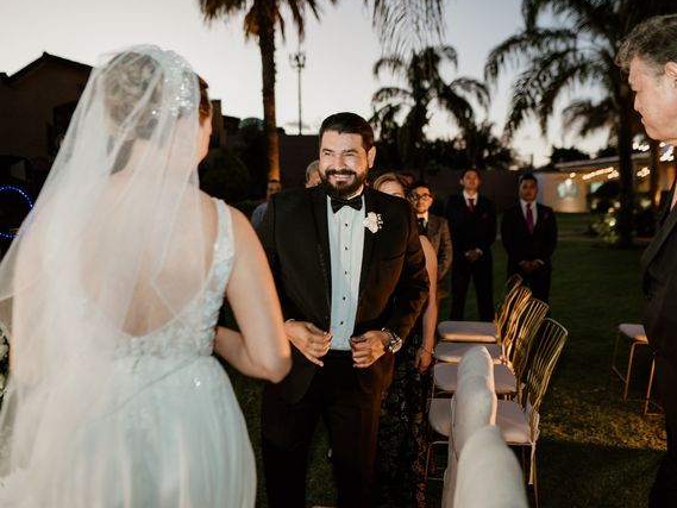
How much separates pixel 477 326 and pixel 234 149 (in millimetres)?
23837

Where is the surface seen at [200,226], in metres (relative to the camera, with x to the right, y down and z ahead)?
(-0.37, -0.07, 1.59)

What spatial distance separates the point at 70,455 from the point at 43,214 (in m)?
0.65

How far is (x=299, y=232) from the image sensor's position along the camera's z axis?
8.45ft

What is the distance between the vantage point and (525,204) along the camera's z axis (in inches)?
279

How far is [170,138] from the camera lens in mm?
1635

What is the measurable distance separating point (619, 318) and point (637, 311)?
2.14ft

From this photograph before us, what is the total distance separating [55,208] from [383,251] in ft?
4.63

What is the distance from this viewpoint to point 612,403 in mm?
5039

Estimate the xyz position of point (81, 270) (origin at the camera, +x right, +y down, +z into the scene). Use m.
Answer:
(-0.67, 0.04, 1.54)

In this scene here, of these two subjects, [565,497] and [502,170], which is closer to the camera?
[565,497]

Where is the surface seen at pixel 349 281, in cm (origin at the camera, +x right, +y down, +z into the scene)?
(5, 12, 259)

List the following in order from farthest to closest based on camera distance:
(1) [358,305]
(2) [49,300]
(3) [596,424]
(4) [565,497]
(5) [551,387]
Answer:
(5) [551,387], (3) [596,424], (4) [565,497], (1) [358,305], (2) [49,300]

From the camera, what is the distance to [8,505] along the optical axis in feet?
5.48

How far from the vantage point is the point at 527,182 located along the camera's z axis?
23.2ft

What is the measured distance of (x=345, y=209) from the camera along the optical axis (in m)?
2.65

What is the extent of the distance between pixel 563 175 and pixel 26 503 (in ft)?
146

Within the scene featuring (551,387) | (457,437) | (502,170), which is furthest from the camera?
(502,170)

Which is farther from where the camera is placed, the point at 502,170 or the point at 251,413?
the point at 502,170

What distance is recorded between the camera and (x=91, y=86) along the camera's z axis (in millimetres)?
1676

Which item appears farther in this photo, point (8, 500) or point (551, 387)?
point (551, 387)

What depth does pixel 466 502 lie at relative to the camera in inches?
59.0

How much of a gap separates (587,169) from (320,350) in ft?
137
